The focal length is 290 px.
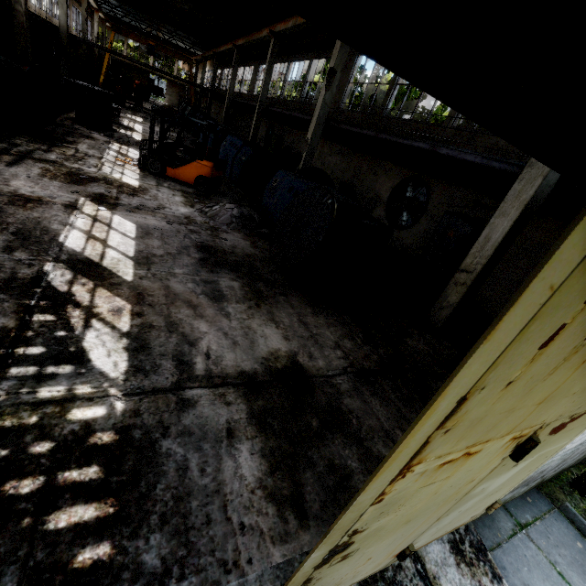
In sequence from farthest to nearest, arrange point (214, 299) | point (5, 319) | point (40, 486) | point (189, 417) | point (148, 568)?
point (214, 299) > point (5, 319) > point (189, 417) > point (40, 486) > point (148, 568)

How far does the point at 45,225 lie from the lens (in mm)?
5680

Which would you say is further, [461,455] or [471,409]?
[461,455]

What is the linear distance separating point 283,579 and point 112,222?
23.3ft

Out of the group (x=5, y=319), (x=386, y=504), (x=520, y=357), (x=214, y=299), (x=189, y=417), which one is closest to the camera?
(x=520, y=357)

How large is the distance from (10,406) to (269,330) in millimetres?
3305

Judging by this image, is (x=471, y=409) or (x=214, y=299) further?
(x=214, y=299)

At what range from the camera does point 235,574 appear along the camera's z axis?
7.50 ft

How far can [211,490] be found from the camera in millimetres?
2730

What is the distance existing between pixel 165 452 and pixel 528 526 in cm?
483

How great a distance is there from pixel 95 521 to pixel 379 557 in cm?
218

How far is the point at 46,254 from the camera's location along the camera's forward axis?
4.94 m

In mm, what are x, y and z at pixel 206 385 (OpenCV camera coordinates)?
(-1099, 1169, 3721)

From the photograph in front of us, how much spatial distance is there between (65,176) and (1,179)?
163 centimetres

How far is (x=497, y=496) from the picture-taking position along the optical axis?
9.57 feet

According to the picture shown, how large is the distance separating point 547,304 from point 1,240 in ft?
22.7

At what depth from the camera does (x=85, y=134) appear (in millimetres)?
13281

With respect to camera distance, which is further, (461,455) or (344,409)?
(344,409)

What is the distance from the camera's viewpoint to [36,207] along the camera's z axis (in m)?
6.17

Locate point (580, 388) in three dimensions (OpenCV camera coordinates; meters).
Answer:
(1.48, 0.49, 1.51)

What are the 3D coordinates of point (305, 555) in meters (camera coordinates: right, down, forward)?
(0.11, 2.27, 2.54)

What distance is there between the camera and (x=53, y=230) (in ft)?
18.5

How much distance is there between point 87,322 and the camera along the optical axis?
3961mm
